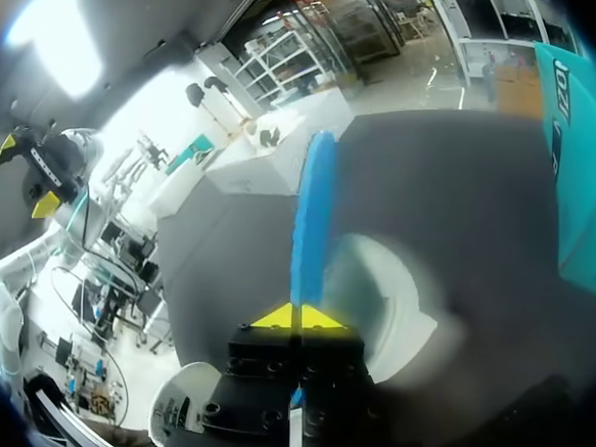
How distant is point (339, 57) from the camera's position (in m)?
2.573

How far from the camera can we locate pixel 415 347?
147mm

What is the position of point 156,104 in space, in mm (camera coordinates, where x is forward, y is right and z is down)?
(3219, -2883, -2425)

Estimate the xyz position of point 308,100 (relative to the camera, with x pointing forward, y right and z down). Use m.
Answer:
(0.513, 0.027, -0.330)

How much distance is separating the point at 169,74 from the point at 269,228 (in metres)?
5.005

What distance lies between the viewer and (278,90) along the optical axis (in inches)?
150.36

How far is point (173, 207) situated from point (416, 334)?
119.4cm

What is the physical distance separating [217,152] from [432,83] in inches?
103.02

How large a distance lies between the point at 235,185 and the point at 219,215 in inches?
4.12

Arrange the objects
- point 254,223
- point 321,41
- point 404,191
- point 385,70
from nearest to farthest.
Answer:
point 404,191, point 254,223, point 321,41, point 385,70

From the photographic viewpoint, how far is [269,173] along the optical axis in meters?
0.403

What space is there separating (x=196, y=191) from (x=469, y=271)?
3.536 ft

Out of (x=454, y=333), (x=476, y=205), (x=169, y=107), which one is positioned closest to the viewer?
(x=454, y=333)

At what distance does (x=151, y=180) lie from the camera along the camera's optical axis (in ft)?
10.395

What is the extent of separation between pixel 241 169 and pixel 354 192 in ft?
0.839

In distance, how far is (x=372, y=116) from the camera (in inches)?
17.89

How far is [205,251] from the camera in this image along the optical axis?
0.502 metres

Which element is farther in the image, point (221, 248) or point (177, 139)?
point (177, 139)

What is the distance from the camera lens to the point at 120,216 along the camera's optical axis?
285.9 centimetres

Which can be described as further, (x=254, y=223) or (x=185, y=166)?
(x=185, y=166)

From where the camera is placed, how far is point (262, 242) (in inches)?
15.08

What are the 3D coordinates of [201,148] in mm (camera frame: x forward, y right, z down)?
(1610, -807, -627)
